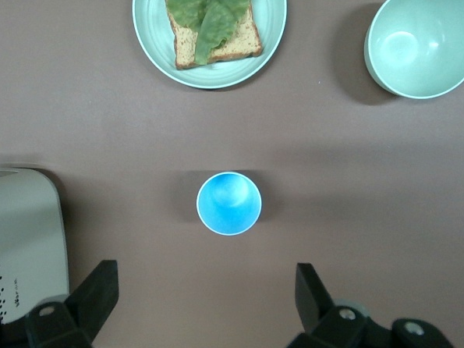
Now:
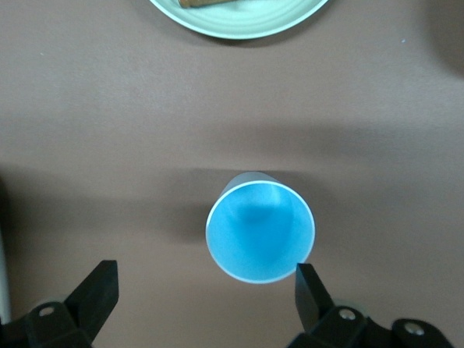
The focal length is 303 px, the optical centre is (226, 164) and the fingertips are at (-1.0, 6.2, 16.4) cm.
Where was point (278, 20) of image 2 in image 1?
[238, 74]
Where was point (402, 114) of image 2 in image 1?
[323, 129]
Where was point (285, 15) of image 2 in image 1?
[242, 71]
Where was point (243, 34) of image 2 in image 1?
[217, 85]
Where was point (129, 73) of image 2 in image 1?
[146, 111]
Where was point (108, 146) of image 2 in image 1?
[133, 159]
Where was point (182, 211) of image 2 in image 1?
[183, 200]
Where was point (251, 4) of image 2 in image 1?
[221, 65]
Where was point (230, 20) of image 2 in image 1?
[208, 76]
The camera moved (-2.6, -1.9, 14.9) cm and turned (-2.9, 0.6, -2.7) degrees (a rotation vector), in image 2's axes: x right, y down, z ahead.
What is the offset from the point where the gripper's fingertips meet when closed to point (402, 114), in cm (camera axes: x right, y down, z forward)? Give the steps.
Match in image 1: (323, 129)
Lens distortion: small
With the camera's turn undone = (323, 129) rotated by (2.9, -0.6, 2.7) degrees = (322, 118)
Parallax in x = 322 - 402 = -80 px
Pixels from centre = 322 - 226 = 96 px
Depth = (focal length × move right - pixels from centre × move ahead) / parallax = (303 × (-2.6) - 96 × 14.9) / (-80) = (-787.8 - 1430.4) / (-80) = -2218.2 / (-80) = 27.7 cm
Right of the camera ≈ 16.2 cm
Down from the camera ≈ -4.7 cm
From the fingertips = (right, down, depth) - fingertips = (16.2, -4.7, 27.7) - (-1.0, 6.2, 16.4) = (17.2, -10.9, 11.3) cm
Would closing now pinch that exact spot? no
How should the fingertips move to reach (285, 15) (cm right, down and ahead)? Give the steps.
Match in image 1: (242, 71)
Lens distortion: small
With the camera's turn undone = (242, 71) rotated by (2.9, -0.6, 2.7) degrees = (244, 55)
Parallax in x = 244 - 285 = -41 px
Pixels from centre = 244 - 226 = 18 px
Depth = (focal length × move right - pixels from centre × move ahead) / parallax = (303 × (-2.6) - 18 × 14.9) / (-41) = (-787.8 - 268.2) / (-41) = -1056 / (-41) = 25.8 cm
Right of the camera = (x - centre x) × depth / focal length = (285 - 226) × 25.8 / 303 = 5.0 cm
Down from the camera = (y - centre y) × depth / focal length = (15 - 164) × 25.8 / 303 = -12.7 cm
From the fingertips = (right, down, depth) - fingertips = (5.0, -12.7, 25.8) - (-1.0, 6.2, 16.4) = (6.0, -18.9, 9.4) cm
Would closing now pinch that exact spot? no
